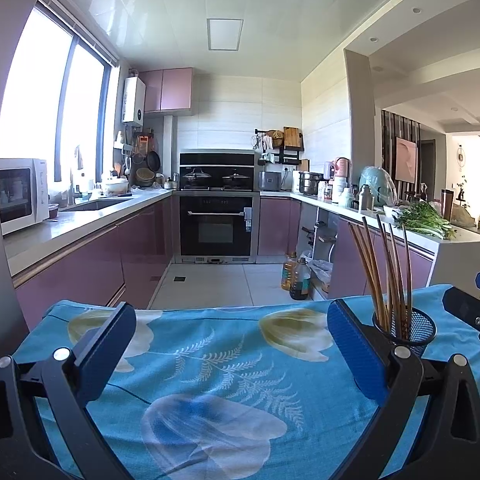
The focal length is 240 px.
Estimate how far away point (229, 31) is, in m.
1.537
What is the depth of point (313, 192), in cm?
216.9
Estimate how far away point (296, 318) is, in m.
0.380
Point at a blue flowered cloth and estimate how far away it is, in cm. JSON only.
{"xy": [240, 397], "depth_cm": 23.4}
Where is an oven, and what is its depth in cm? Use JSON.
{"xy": [219, 223], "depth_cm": 249.9}
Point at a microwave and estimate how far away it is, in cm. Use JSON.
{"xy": [26, 202], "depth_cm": 59.8}
